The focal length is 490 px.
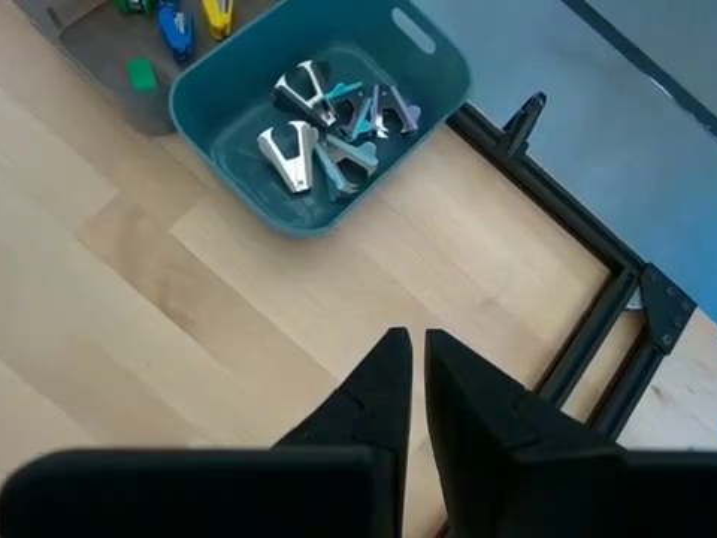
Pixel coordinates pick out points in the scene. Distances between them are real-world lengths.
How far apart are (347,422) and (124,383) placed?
13.47 inches

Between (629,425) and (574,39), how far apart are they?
5.091 feet

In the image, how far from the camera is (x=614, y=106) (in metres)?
1.55

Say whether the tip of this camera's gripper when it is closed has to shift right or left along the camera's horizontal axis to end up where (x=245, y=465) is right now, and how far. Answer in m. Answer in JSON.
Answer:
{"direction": "left", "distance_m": 0.022}

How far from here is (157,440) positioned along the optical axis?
1.157 ft

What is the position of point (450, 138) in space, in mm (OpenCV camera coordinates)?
(85, -121, 448)

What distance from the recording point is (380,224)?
16.43 inches

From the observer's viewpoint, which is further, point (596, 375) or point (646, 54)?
point (646, 54)

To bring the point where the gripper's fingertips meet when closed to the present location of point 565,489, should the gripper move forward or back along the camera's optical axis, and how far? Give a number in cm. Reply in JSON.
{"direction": "back", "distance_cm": 6.2}

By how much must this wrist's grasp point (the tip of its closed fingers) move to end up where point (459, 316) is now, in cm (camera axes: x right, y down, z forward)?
(7.2, 2.2, 30.5)

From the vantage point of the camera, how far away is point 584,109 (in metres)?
1.53

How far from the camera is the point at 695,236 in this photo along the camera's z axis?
1.52 meters

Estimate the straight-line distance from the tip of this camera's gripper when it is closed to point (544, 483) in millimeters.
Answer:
58

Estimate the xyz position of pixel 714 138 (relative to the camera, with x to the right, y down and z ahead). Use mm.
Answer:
(1222, -448, 1613)

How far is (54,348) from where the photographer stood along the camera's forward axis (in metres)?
0.35

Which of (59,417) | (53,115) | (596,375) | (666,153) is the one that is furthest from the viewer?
(666,153)

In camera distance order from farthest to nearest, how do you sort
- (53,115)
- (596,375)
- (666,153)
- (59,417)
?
(666,153), (596,375), (53,115), (59,417)

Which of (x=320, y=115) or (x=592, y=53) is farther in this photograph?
(x=592, y=53)

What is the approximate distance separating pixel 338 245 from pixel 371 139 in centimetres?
9.6

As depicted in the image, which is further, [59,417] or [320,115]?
[320,115]

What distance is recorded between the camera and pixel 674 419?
0.42 meters

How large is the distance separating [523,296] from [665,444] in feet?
0.58

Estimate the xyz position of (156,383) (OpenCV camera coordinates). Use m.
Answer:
(-0.148, 0.084, 0.360)

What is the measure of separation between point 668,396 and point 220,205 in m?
0.42

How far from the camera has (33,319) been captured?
1.161 ft

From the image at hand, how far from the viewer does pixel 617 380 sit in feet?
1.37

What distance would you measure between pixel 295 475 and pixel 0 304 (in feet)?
1.33
